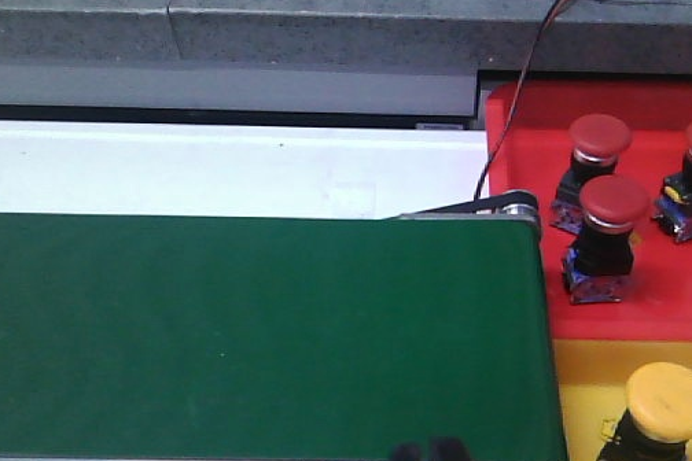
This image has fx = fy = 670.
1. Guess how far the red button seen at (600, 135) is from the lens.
41.3 centimeters
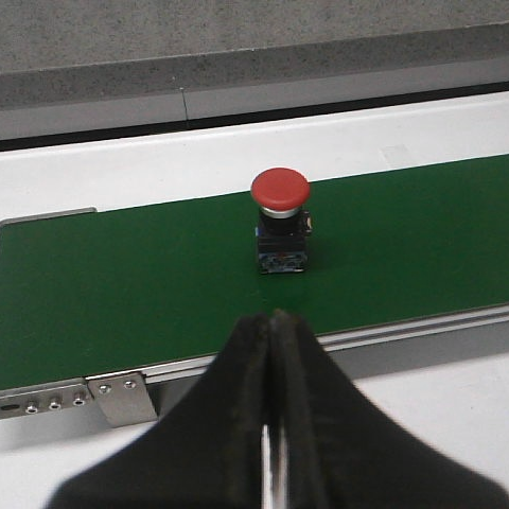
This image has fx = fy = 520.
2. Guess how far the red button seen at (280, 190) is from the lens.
32.0 centimeters
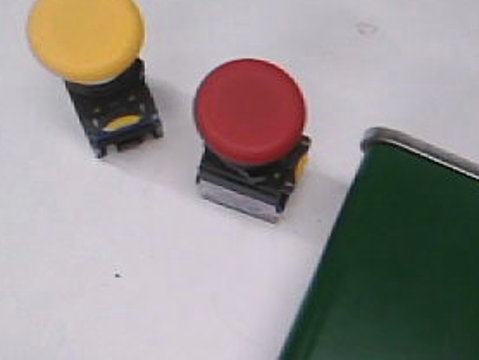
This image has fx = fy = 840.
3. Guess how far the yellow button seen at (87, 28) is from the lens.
28.8 centimeters
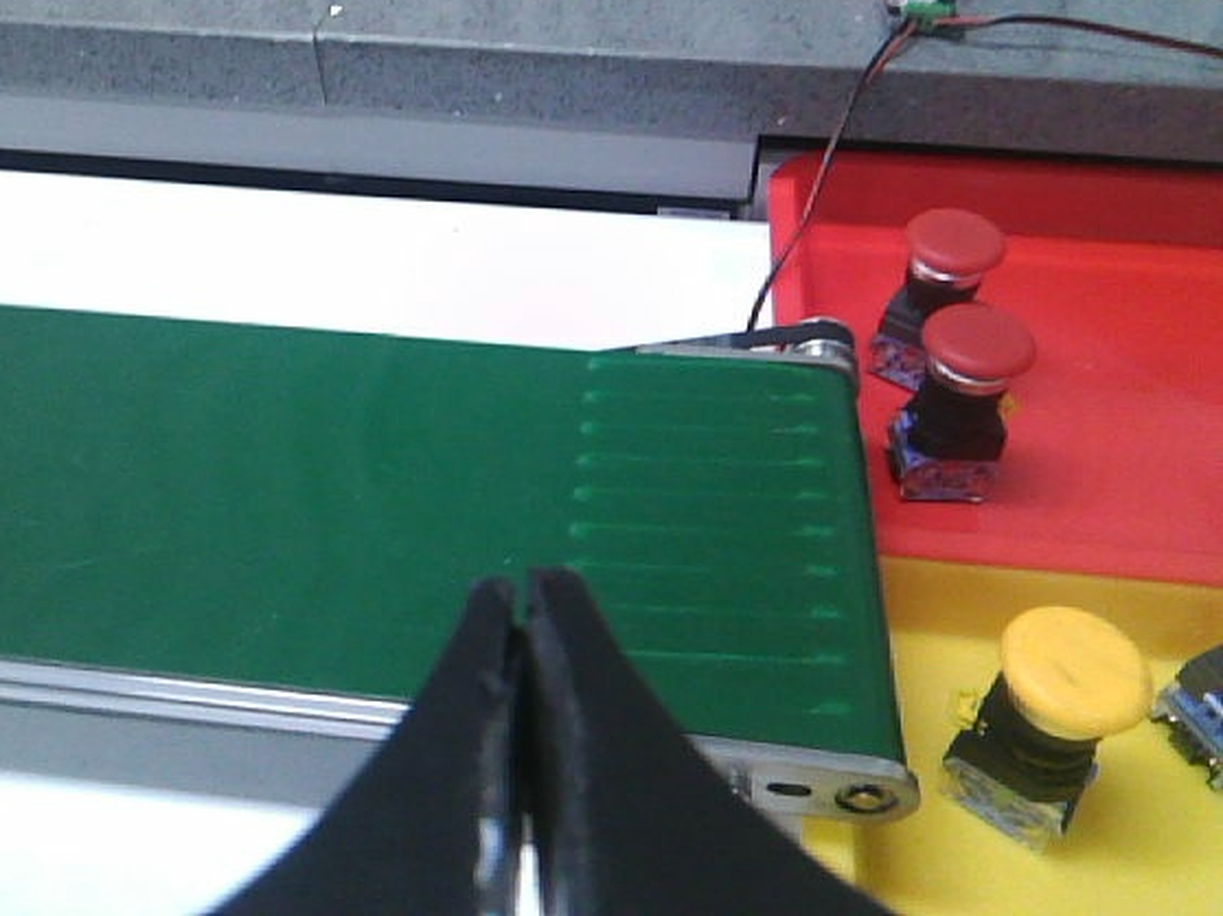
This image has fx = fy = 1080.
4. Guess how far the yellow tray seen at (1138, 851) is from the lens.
33.2 centimeters
